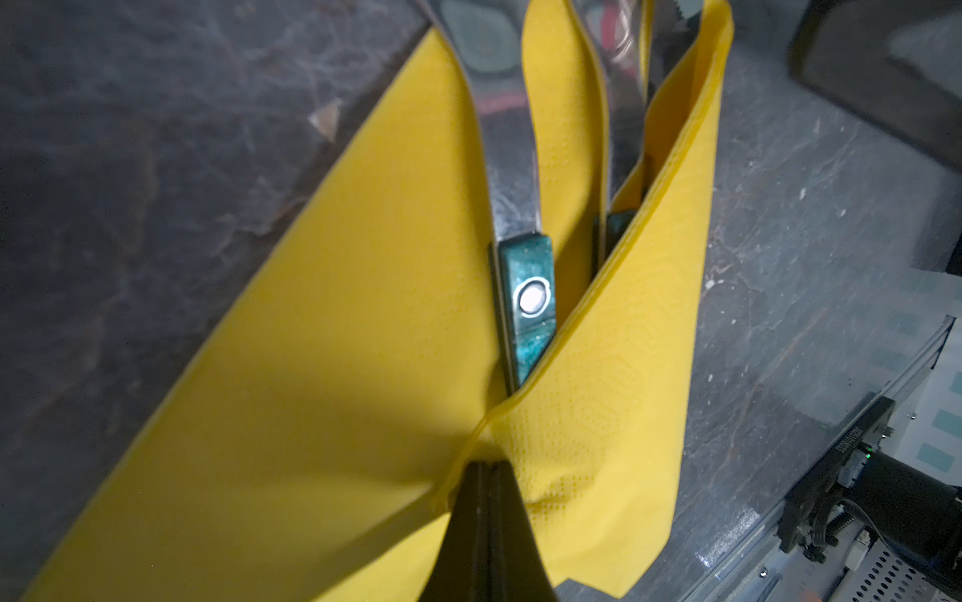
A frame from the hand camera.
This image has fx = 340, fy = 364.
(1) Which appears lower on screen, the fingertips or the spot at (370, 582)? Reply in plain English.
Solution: In the image, the spot at (370, 582) appears lower than the fingertips.
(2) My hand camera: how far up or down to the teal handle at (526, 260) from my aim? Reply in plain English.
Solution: Shift 6.1 centimetres up to line up.
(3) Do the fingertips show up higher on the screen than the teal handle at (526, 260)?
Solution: No.
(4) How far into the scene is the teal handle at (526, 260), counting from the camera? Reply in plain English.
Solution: About 7.1 centimetres.
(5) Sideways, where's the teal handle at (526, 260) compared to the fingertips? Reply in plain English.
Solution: It's 0.9 centimetres to the right.
